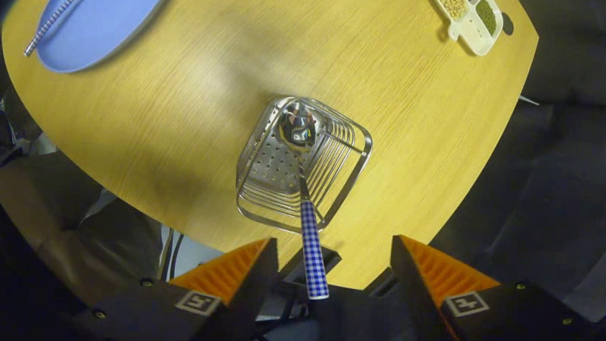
### Let me know the depth of the point at (376, 77). In cm, please. Leave out the unit.
26.3

### Looking at this photo, what's the depth of the point at (477, 258), in cm? Leave out the unit.
53.4

### Which one is deeper in the image, the point at (292, 47) or the point at (351, 167)?
point at (351, 167)

### How far off is the point at (420, 120) from whoever took this picture, in cm? Leave out the unit.
29.4

